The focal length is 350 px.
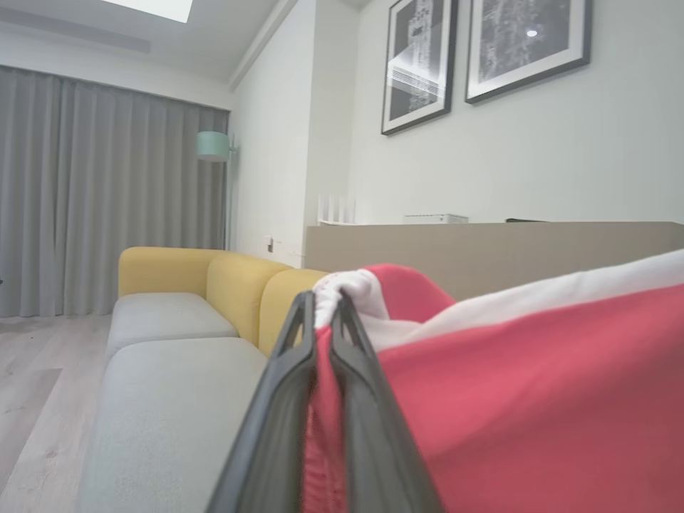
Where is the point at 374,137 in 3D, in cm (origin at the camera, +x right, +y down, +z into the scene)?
(16.8, -62.7, 187.0)

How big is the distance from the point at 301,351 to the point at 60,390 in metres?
2.104

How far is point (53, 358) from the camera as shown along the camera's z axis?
1938 millimetres

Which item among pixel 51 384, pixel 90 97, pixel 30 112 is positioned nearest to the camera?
pixel 51 384

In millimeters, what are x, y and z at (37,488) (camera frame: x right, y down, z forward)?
(-931, 711, 931)

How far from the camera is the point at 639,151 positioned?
894 millimetres

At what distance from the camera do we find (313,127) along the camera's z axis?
1933 mm

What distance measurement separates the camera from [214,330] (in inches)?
64.25

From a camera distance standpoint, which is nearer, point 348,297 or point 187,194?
point 348,297

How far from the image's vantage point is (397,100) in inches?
66.13

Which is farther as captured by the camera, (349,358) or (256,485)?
(349,358)

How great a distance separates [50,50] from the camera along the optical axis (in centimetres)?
269.8

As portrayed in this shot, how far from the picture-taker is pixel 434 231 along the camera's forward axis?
1104 mm

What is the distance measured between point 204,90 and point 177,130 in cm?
47.2

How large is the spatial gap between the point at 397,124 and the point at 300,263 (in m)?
0.866

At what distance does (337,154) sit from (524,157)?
1.089 m

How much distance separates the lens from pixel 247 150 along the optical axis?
2946mm

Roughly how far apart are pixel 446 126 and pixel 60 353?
2.532 meters

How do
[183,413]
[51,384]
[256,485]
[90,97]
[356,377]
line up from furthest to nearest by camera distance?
[90,97] → [51,384] → [183,413] → [356,377] → [256,485]

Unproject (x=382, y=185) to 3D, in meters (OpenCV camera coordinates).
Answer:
(0.204, -0.356, 1.785)

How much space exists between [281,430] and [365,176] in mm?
1938

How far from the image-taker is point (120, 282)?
2.491 m

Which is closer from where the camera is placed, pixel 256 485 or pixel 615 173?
pixel 256 485
